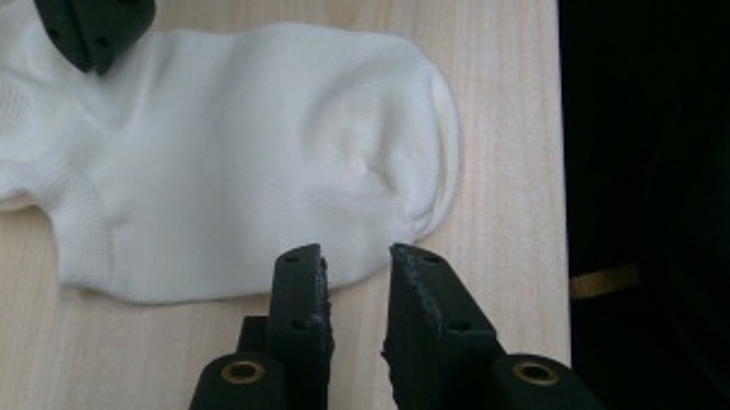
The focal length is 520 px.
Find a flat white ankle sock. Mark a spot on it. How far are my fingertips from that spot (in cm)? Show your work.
Where the fingertips would meet: pixel (358, 283), depth ≈ 11.2 cm
Flat white ankle sock: pixel (210, 155), depth ≈ 15.7 cm
Ahead = object depth - fingertip depth = 15.7 - 11.2 = 4.5 cm
Right of the fingertips ≈ -4.0 cm
Down from the fingertips ≈ -3.6 cm
Straight-line distance = sqrt(ahead^2 + right^2 + down^2) = sqrt(4.5^2 + (-4.0)^2 + (-3.6)^2) = 7.0 cm
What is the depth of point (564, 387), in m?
0.067
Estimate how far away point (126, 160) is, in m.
0.157
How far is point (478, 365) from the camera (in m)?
0.074
